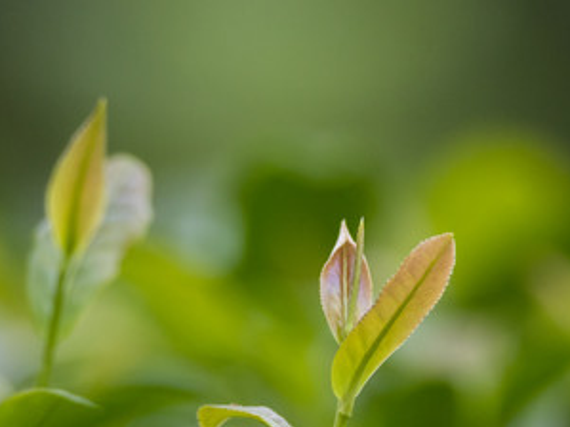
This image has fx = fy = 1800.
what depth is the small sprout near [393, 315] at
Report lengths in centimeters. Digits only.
28.8
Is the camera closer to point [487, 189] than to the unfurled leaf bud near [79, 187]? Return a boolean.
False
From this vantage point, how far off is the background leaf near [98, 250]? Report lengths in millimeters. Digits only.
325
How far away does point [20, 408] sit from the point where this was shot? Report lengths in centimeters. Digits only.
30.6
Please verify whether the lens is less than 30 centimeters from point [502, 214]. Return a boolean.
False
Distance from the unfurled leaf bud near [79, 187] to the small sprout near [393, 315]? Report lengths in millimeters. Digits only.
68
